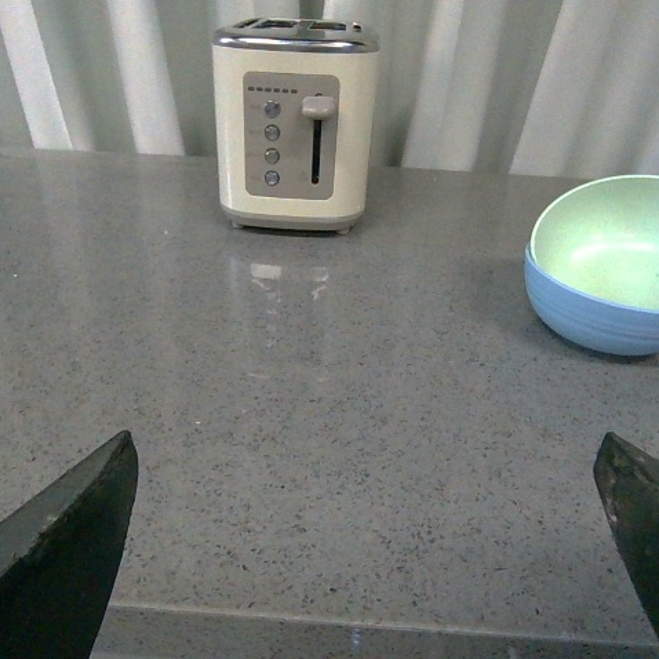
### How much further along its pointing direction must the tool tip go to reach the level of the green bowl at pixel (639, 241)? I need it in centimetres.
32.9 centimetres

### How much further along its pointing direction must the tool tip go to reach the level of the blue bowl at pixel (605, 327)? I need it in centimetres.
23.2 centimetres

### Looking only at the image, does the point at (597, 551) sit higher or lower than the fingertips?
Lower

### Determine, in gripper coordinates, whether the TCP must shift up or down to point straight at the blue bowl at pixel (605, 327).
Down

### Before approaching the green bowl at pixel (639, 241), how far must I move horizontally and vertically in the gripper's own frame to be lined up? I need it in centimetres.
Right by 24.9 centimetres, down by 8.0 centimetres

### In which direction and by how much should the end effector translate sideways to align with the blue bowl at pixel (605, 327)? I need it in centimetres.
Right by 18.3 centimetres

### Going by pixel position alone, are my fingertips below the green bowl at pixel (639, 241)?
Yes

